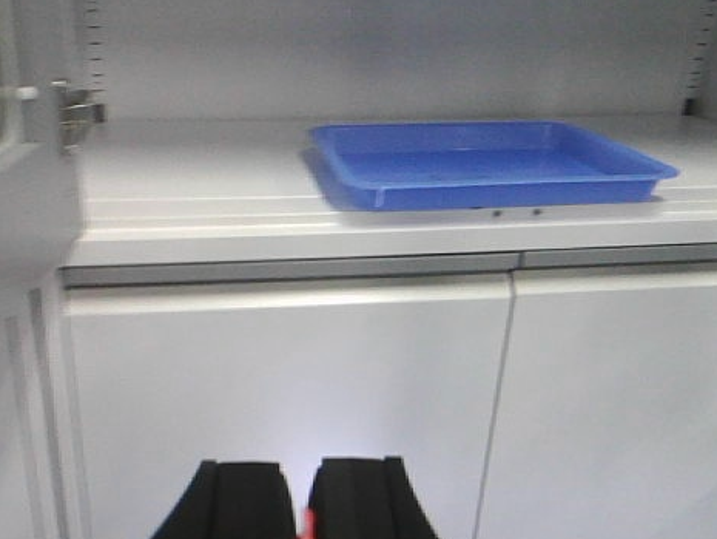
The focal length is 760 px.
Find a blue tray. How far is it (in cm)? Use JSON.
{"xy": [491, 162], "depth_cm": 87.2}
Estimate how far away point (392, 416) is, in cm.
75.4
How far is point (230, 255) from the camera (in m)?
0.671
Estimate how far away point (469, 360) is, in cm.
74.0
